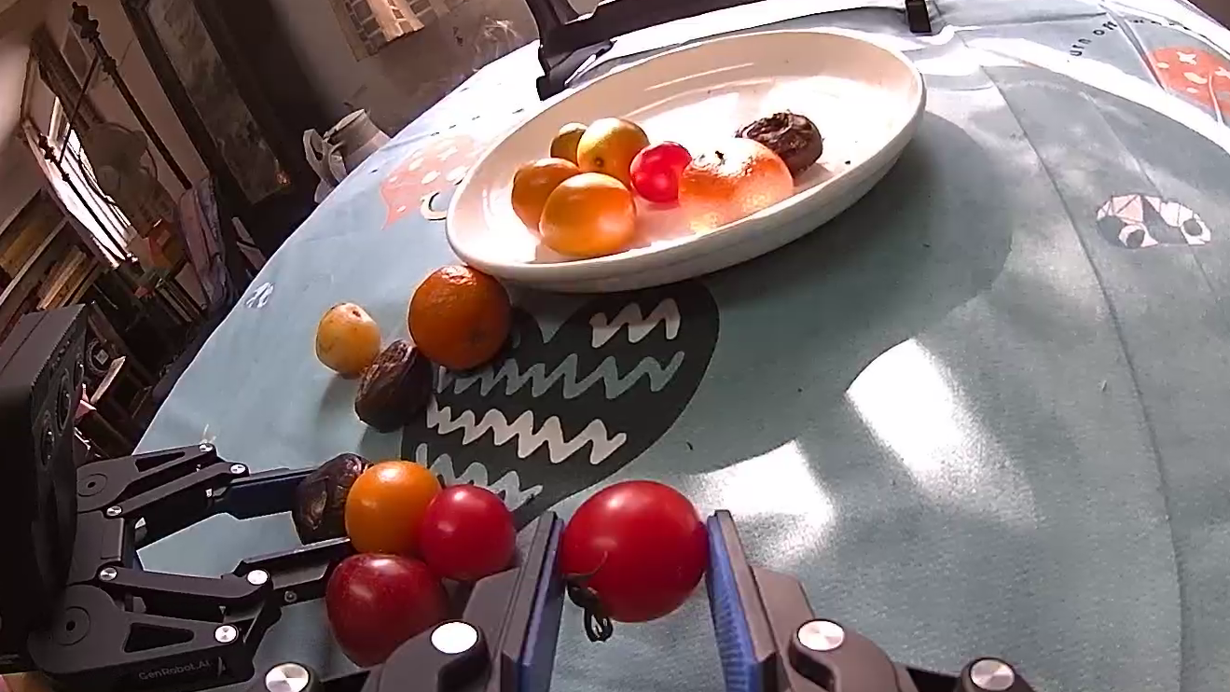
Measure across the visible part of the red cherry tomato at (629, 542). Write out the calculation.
Actual size: about 3.0 cm
Edge pixels: (605, 488), (662, 617)
Size in pixels = sqrt((662 - 605)^2 + (617 - 488)^2) = 141 px
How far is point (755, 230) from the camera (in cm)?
18.4
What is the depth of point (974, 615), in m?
0.11
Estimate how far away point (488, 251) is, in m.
0.27
